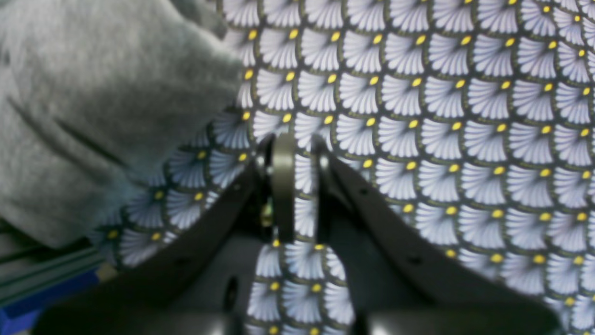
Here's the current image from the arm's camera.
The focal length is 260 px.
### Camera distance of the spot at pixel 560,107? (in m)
0.163 m, roughly.

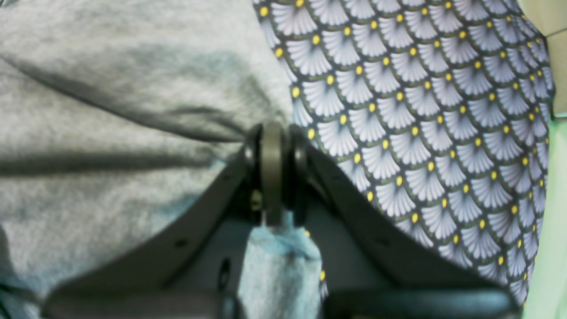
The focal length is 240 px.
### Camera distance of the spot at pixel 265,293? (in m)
0.138 m, roughly.

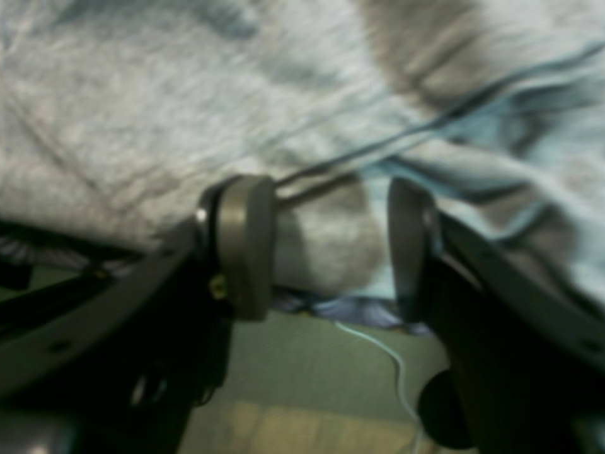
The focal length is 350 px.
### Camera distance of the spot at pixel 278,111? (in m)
0.125 m, roughly.

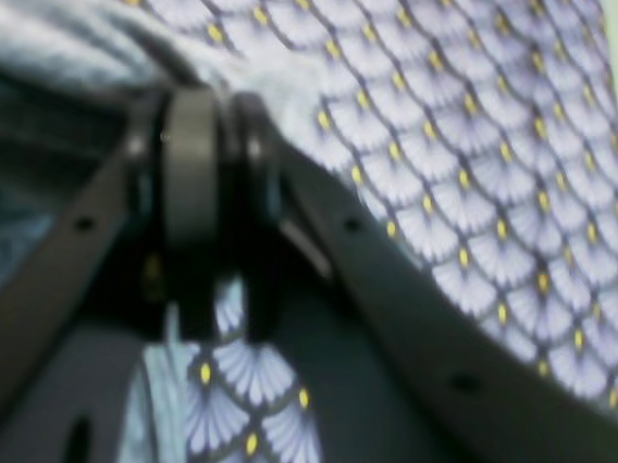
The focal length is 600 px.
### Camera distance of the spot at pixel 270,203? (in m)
0.091 m, roughly.

